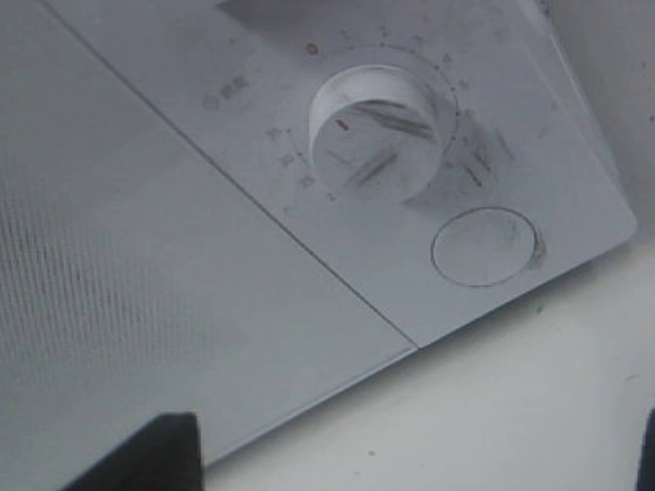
The direction the round button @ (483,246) must move sideways to be horizontally centred in the image is left.
The vertical direction in the image that takes the gripper away from the smooth white round plastic knob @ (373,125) is down.
The round button, as compared with the smooth white round plastic knob, is found further to the right in the image.
